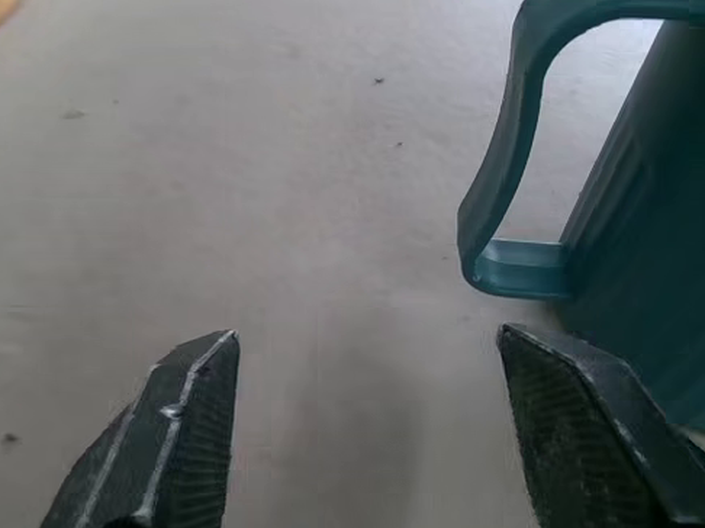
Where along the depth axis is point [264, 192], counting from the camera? 17.5 cm
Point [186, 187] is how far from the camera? 17.5 cm
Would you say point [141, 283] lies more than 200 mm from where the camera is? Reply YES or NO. NO
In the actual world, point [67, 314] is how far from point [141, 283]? 2.0 cm
